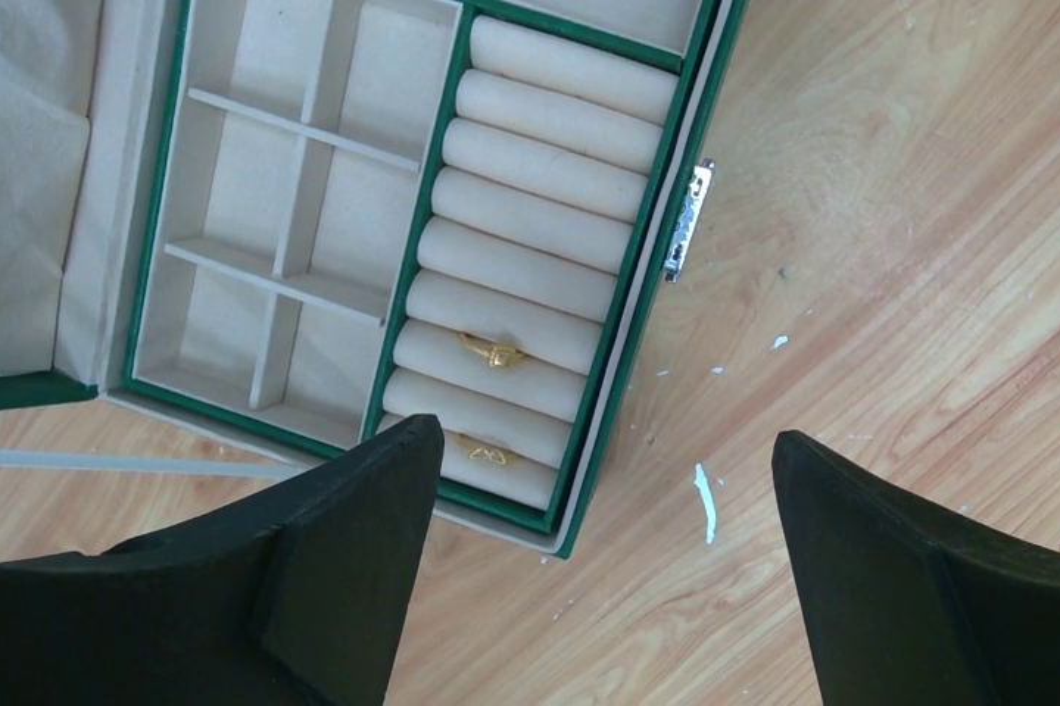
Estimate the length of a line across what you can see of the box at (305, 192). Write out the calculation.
Physical size ~ 18.6 cm
Edge pixels: (89, 138), (658, 280)
Size in the image = sqrt((658 - 89)**2 + (280 - 138)**2) = 586 px
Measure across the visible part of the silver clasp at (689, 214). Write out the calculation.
Physical size ~ 3.8 cm
Edge pixels: (668, 282), (707, 159)
Size in the image = sqrt((707 - 668)**2 + (282 - 159)**2) = 129 px
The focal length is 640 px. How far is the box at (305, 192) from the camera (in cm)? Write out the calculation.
Depth = focal length * physical size / size in the image = 640 * 18.6 / 586 = 20.3 cm
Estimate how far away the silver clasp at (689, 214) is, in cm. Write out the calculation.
Depth = focal length * physical size / size in the image = 640 * 3.8 / 129 = 18.9 cm
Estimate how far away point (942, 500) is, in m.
0.247
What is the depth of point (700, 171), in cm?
18.3
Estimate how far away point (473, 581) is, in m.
0.276
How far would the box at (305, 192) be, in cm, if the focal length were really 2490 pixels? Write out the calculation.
Depth = focal length * physical size / size in the image = 2490 * 18.6 / 586 = 79.0 cm
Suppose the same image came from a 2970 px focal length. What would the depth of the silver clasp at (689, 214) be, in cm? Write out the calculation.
Depth = focal length * physical size / size in the image = 2970 * 3.8 / 129 = 87.5 cm
